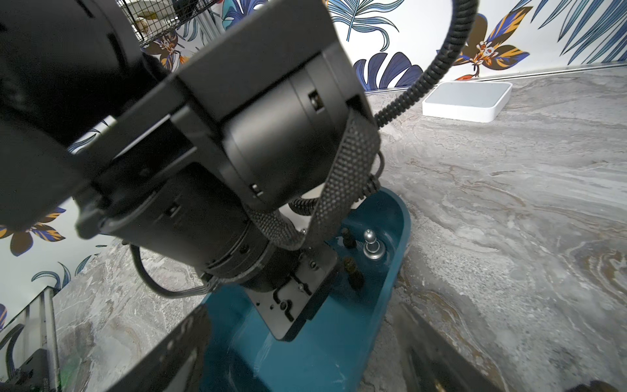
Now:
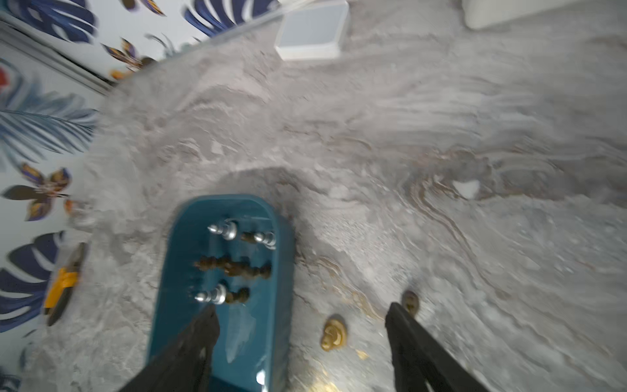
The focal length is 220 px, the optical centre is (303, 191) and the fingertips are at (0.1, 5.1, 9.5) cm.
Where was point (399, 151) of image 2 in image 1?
[569, 217]
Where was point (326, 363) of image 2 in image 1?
out of view
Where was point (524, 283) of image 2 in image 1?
out of view
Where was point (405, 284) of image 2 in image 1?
[572, 376]
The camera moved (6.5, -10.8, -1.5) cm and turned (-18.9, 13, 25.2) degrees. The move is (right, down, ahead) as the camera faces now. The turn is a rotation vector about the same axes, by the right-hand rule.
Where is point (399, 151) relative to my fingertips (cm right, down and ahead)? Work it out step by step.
In image 1: (569, 217)
Lens distortion: small
Without the rotation = (569, 217) rotated by (18.9, -13, -25.2) degrees = (463, 54)
Shift in y = 54 - 151 = -97 px
Pixels from centre = 54 - 191 = -137 px
Depth = (focal length · move down - pixels from centre · move ahead) / shift = (220 · (-10.8) - (-137) · (-1.5)) / (-97) = (-2376 - 205.5) / (-97) = -2581.5 / (-97) = 26.6 cm
Right of the camera ≈ 11.7 cm
Down from the camera ≈ -4.6 cm
Offset = (right, down, depth) - fingertips = (11.7, -4.6, 26.6) - (0.1, 5.1, 9.5) = (11.6, -9.7, 17.1) cm
Is that point where the fingertips would close? no
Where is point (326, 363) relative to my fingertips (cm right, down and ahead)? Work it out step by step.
In image 1: out of view, so can't triangulate
Depth by eye ≈ 23.4 cm
Right of the camera ≈ 2.5 cm
Down from the camera ≈ 17.1 cm
Offset = (right, down, depth) - fingertips = (2.5, 17.1, 23.4) - (0.1, 5.1, 9.5) = (2.4, 12.0, 13.9) cm
Is that point where the fingertips would close? no
